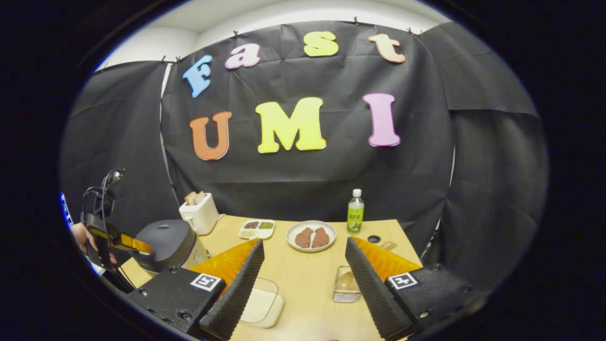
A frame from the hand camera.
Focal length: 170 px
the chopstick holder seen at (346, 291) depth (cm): 28.2
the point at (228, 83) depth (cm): 75.6
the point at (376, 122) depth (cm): 73.1
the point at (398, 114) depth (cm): 69.8
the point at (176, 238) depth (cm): 31.6
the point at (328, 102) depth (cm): 75.9
